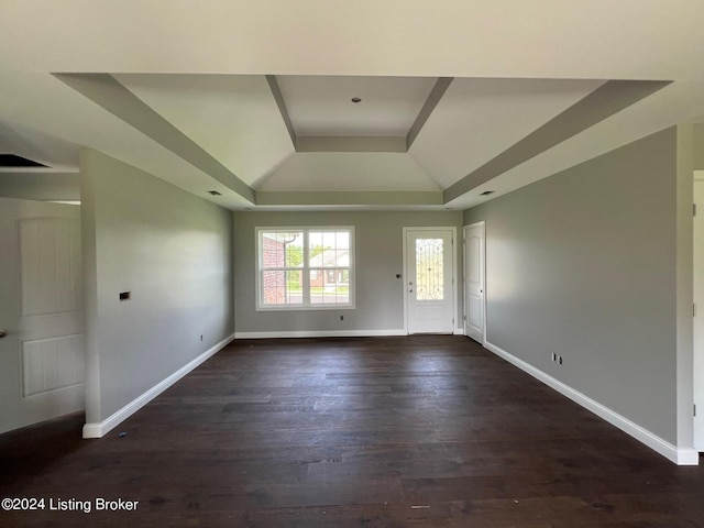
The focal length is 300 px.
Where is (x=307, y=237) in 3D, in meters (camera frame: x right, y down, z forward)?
(-0.85, -0.51, 5.71)

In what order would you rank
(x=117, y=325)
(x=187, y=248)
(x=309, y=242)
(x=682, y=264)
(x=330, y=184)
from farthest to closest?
1. (x=309, y=242)
2. (x=330, y=184)
3. (x=187, y=248)
4. (x=117, y=325)
5. (x=682, y=264)

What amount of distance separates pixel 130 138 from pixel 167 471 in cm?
247

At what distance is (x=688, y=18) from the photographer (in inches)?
46.9

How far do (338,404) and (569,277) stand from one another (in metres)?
2.71

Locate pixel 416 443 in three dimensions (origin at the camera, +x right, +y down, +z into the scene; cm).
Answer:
(51, 143, 238)

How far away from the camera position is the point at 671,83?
161 cm

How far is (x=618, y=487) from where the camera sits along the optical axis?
193 cm

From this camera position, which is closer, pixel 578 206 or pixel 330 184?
pixel 578 206

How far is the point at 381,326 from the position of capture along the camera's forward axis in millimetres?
5727

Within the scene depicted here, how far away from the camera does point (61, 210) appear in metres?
2.76

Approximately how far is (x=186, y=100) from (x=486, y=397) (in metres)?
3.95

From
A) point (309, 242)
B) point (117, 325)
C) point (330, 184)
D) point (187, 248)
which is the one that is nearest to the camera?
point (117, 325)

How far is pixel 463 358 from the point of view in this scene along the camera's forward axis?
14.5 feet

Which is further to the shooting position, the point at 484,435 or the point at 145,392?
the point at 145,392

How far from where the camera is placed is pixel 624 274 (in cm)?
252

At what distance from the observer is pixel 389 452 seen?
2281 millimetres

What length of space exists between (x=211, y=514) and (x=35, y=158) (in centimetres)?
334

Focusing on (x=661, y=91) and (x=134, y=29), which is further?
(x=661, y=91)

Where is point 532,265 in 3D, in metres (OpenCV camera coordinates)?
(2.22, 0.02, 3.68)

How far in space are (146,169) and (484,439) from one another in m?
4.00

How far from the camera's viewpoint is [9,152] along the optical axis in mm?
2600

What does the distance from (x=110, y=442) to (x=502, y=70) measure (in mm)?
3782
